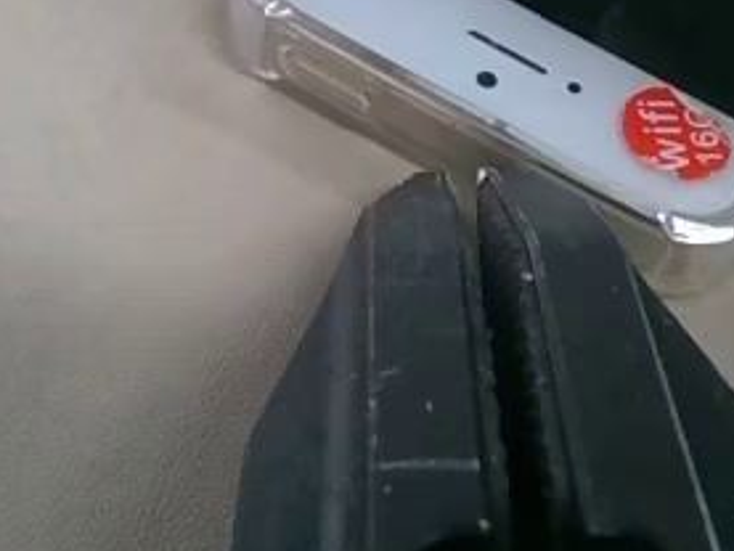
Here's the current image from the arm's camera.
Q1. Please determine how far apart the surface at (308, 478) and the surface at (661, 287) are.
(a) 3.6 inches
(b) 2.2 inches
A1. (b) 2.2 inches

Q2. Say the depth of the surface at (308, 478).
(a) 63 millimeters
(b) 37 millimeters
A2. (a) 63 millimeters

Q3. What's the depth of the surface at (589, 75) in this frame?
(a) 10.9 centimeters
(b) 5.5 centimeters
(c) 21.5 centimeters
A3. (a) 10.9 centimeters

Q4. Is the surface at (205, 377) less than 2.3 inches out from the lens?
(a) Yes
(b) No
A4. (b) No

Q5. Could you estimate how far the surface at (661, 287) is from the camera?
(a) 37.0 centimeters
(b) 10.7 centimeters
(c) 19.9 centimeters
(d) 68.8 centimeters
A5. (b) 10.7 centimeters

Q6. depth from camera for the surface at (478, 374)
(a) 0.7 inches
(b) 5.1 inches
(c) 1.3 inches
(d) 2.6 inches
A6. (d) 2.6 inches

